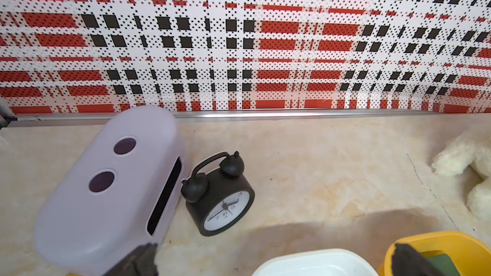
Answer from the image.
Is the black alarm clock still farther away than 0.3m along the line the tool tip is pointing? no
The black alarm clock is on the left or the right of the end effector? left
